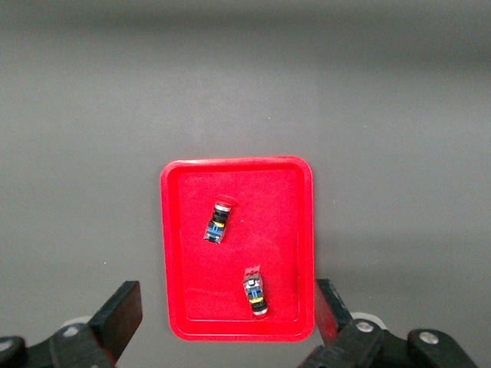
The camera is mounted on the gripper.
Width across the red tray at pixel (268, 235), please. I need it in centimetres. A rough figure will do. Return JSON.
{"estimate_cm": 27}
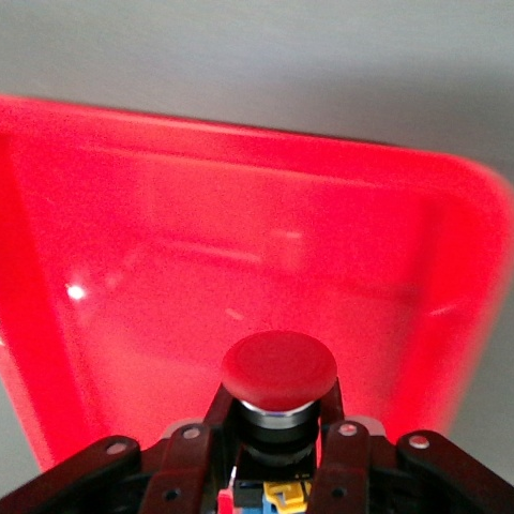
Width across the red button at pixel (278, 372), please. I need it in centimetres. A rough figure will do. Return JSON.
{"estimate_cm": 4}
